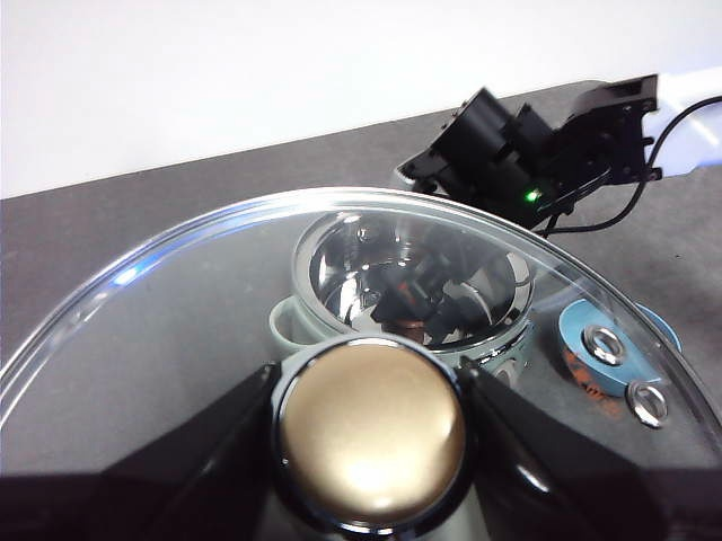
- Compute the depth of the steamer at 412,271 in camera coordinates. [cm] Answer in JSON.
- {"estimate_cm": 23.3}
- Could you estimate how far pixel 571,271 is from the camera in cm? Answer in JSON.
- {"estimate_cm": 20.0}
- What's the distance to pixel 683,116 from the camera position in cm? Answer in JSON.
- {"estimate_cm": 35.6}
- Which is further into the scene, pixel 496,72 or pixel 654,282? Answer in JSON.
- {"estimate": "pixel 496,72"}
